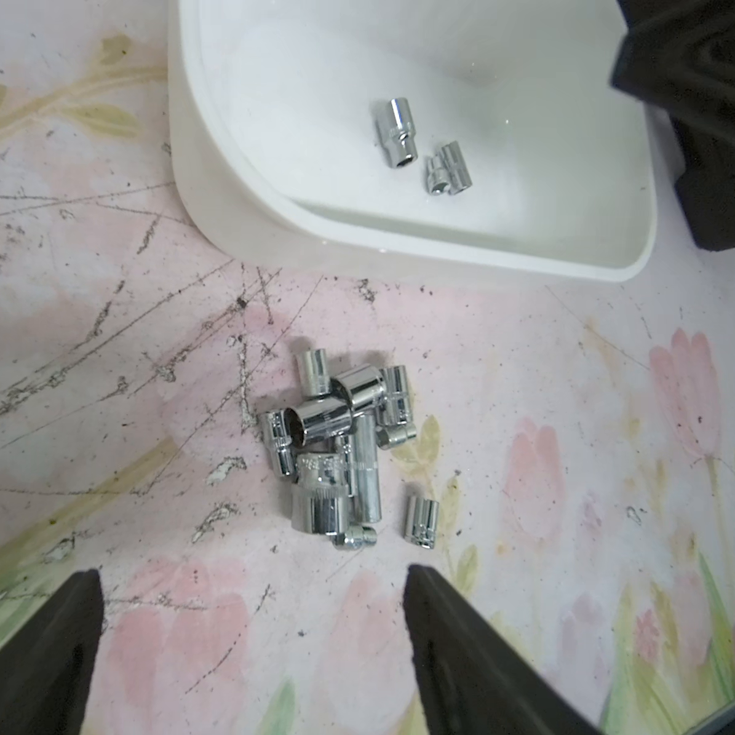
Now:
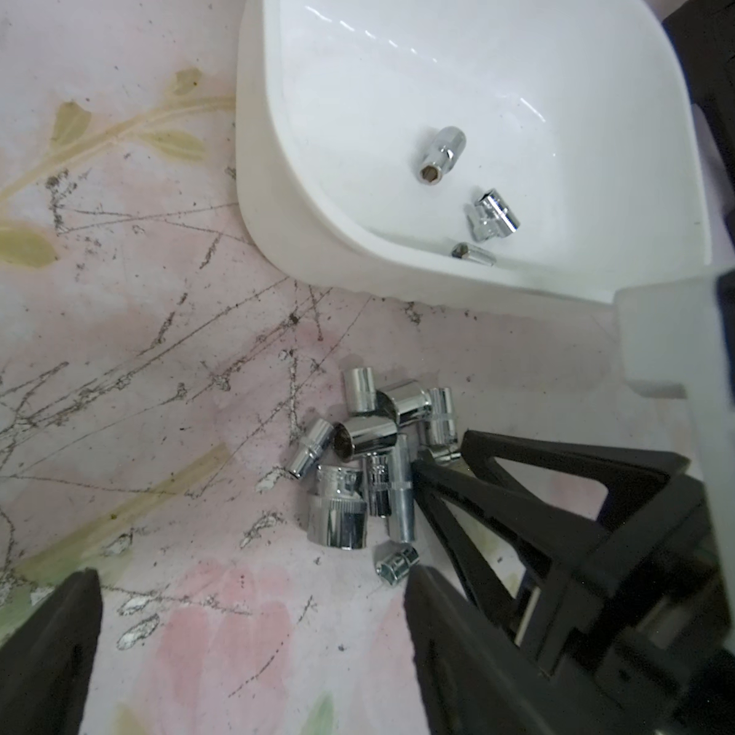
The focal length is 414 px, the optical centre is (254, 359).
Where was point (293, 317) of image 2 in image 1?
[240, 301]
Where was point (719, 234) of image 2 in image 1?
[667, 199]
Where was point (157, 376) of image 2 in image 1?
[94, 370]
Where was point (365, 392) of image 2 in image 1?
[318, 375]
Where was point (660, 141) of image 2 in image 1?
[608, 106]
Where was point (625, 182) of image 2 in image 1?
[575, 150]
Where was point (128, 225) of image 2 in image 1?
[54, 209]
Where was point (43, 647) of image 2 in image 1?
on the gripper
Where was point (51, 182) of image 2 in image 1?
out of view
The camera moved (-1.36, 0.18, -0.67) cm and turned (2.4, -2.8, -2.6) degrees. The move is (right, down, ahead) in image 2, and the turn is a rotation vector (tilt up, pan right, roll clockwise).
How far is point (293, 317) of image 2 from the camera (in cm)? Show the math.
In image 1: (240, 301)
Lens distortion: small
With the camera's turn undone = (240, 301) rotated by (-2.4, 2.8, 2.6) degrees = (262, 318)
Shift in x = 262 - 293 = -31 px
Pixels from centre = 262 - 254 = 8 px
Depth = (focal length · move right - pixels from centre · move ahead) / shift = (414 · (-1.36) - 8 · (-0.67)) / (-31) = (-563.04 - (-5.36)) / (-31) = -557.68 / (-31) = 18.0 cm
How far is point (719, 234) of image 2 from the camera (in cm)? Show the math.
In image 1: (667, 199)
Lens distortion: small, but non-square pixels can throw off triangulation
Depth ≈ 34.1 cm
